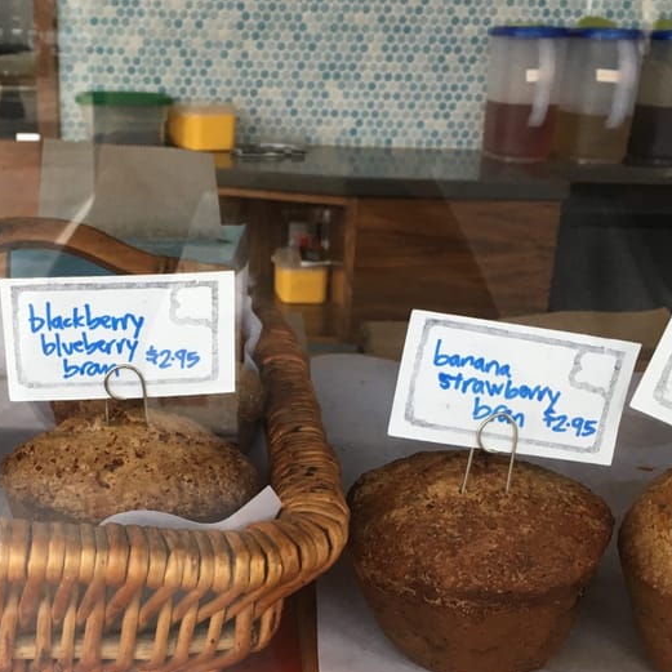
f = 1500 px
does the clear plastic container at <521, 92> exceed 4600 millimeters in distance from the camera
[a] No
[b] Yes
[a]

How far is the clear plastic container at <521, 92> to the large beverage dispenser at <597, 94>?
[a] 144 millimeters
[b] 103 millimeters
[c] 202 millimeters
[a]

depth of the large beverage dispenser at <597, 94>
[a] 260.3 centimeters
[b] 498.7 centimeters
[a]

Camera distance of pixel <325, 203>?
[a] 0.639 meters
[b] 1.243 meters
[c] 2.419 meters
[c]

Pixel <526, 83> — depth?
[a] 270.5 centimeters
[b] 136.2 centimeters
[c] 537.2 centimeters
[a]

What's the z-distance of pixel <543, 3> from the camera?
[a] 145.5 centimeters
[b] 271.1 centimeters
[b]

